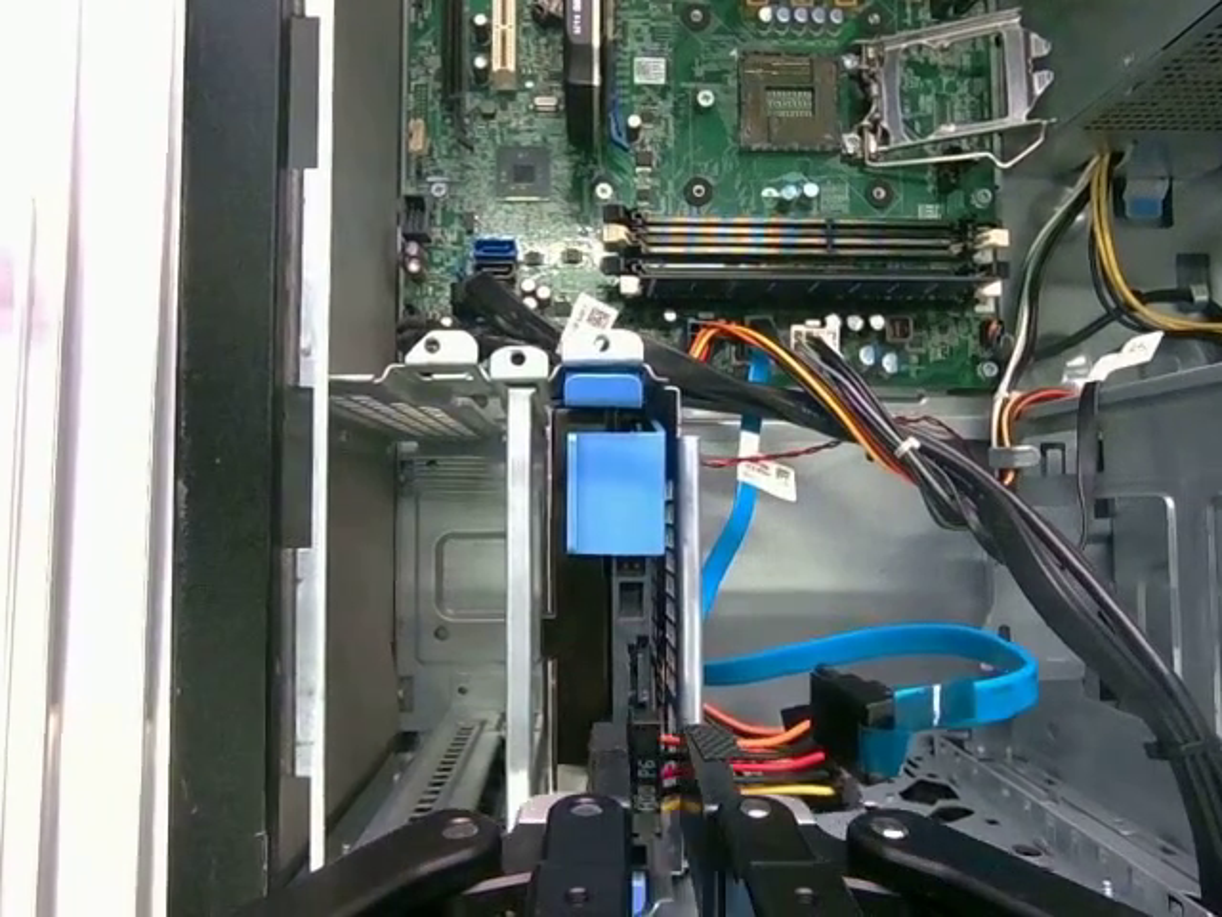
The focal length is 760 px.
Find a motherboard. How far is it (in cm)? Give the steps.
Position in the image: (764, 134)
Edge pixels: (403, 195), (995, 195)
Apparent size = 995 - 403 = 592 px
True size ≈ 24.0 cm
Depth = focal length × true size / apparent size = 760 × 24.0 / 592 = 30.8 cm
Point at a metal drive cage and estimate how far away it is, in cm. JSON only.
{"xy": [449, 575], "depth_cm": 31.2}
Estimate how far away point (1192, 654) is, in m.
0.21
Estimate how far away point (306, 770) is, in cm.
14.7
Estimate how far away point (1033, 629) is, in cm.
26.0
